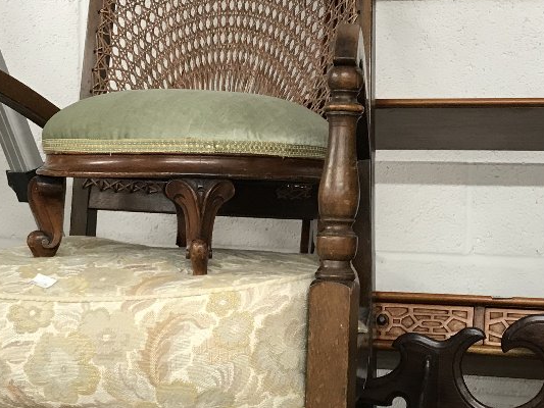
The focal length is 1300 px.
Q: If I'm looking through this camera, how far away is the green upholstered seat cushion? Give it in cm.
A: Approximately 130 cm
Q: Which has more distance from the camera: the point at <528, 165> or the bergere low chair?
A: The point at <528, 165>
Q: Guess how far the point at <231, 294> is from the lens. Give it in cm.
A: Approximately 123 cm
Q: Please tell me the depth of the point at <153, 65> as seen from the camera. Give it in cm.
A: Approximately 179 cm
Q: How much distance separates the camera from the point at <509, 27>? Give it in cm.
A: Approximately 208 cm
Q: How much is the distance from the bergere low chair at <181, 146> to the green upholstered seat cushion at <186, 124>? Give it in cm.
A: Approximately 2 cm
